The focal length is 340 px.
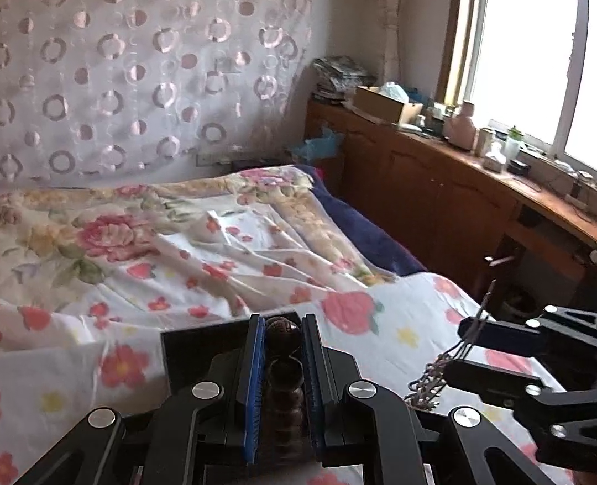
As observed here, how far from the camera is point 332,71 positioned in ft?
6.454

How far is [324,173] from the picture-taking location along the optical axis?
6.174 feet

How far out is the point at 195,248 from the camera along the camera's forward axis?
913 mm

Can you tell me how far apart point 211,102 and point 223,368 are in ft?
6.546

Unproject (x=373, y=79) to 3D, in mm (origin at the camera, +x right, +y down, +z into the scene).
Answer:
(492, -1046, 1981)

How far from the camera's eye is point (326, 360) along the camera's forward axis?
0.304 ft

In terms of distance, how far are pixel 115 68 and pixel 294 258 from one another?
1.456m

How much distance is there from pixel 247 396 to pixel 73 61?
6.324 feet

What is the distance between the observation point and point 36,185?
1496mm

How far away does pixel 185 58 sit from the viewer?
1.607 m

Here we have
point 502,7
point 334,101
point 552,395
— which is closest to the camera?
point 552,395

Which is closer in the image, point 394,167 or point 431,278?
point 431,278

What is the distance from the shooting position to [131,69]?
4.884ft

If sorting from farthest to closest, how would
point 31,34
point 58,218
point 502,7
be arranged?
point 502,7 → point 31,34 → point 58,218

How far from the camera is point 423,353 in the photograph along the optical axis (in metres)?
0.361

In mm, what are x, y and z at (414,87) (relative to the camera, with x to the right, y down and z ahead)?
(732, -966, 1881)

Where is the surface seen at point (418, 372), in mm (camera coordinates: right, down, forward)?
(132, 141, 337)

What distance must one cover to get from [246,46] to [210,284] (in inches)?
61.36

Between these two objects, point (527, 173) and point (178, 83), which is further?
point (178, 83)

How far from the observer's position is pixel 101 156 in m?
1.645

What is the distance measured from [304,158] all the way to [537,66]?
1.436 m

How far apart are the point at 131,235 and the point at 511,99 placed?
193.8cm

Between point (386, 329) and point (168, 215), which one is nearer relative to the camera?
point (386, 329)
